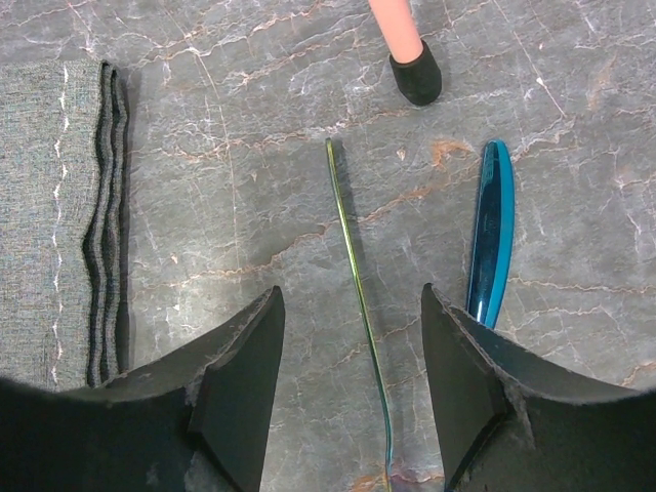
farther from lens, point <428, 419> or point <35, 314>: point <35, 314>
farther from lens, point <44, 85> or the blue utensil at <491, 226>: point <44, 85>
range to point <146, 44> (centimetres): 23
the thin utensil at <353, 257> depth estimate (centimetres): 21
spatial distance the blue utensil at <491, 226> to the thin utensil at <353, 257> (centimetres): 6
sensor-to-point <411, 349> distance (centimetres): 20
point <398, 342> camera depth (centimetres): 21
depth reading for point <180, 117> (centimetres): 23
